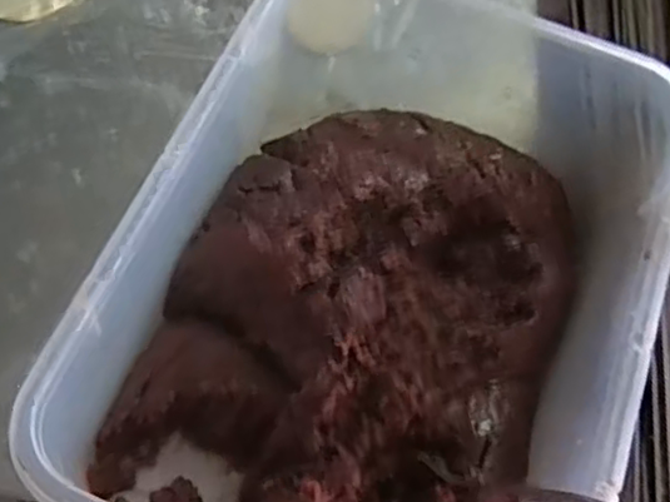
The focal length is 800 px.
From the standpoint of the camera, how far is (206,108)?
460 mm

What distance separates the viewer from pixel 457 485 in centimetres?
43.9

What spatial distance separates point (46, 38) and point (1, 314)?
235 mm

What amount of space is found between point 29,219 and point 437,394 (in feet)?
0.980

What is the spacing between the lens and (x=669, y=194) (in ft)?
1.572

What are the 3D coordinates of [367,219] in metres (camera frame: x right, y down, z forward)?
(0.019, -0.020, 0.529)

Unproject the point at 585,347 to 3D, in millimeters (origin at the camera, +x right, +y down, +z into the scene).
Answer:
(144, 58, 491)

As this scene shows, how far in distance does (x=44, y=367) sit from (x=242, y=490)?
16.4 cm

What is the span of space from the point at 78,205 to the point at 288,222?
16.1cm

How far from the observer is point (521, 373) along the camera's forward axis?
496mm

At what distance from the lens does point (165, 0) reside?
2.129 feet

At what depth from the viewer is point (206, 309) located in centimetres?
48.8

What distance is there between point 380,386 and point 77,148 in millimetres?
288

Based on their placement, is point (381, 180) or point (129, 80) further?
point (129, 80)

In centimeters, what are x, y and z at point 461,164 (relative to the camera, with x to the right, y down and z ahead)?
(8.2, -5.7, 55.9)

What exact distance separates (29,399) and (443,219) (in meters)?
0.298

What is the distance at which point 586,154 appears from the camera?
622mm

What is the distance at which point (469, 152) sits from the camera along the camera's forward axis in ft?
1.875

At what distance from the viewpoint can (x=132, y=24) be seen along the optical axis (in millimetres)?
631
